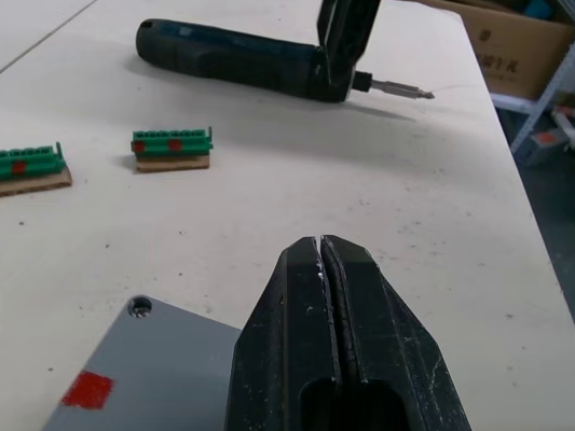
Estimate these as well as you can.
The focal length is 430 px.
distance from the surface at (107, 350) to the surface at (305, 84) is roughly 26.1 centimeters
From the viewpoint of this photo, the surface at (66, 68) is 32.9 centimeters away.
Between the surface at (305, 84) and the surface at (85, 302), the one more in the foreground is the surface at (85, 302).
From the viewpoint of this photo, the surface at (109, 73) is 33.2 centimeters away.
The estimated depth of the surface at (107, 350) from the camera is 12.1 centimeters.
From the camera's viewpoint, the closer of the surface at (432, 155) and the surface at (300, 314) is the surface at (300, 314).
